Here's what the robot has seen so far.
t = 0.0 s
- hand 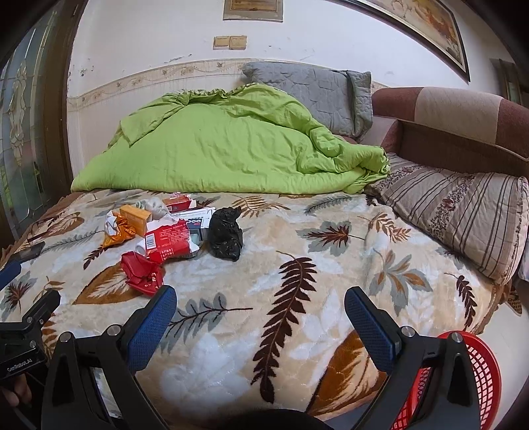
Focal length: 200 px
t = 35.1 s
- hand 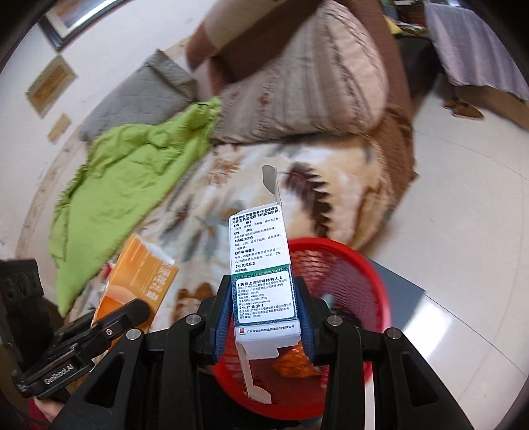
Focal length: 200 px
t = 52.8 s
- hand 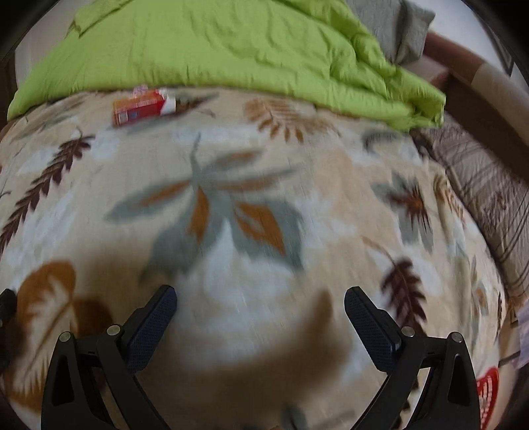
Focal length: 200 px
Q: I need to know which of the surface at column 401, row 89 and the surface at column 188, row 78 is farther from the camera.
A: the surface at column 401, row 89
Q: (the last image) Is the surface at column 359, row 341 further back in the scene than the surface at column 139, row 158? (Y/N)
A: N
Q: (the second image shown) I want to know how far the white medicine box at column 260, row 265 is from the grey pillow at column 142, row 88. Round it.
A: 1.11 m
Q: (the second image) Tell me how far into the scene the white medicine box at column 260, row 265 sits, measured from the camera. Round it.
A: 0.11 m
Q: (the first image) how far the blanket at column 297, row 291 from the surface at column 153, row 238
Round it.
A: 0.26 m
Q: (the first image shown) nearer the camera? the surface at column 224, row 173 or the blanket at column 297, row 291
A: the blanket at column 297, row 291
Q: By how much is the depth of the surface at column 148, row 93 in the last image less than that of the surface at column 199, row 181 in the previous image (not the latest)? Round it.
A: 0.35 m
